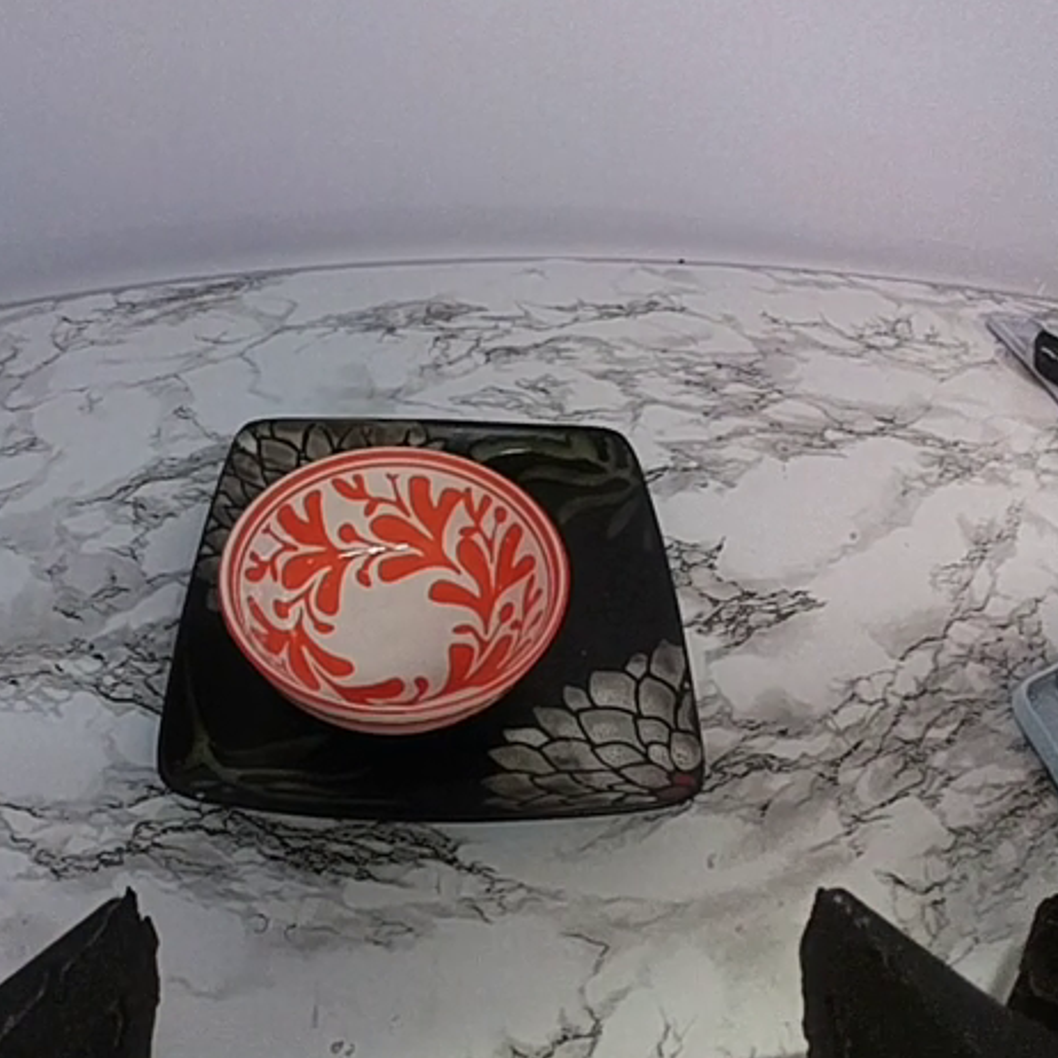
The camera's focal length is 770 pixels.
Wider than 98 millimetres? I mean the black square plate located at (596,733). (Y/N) Y
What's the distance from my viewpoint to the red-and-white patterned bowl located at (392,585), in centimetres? 29.9 centimetres
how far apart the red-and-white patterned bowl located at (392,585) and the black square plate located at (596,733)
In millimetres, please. 96 millimetres
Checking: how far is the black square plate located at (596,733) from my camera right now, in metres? 0.277 metres
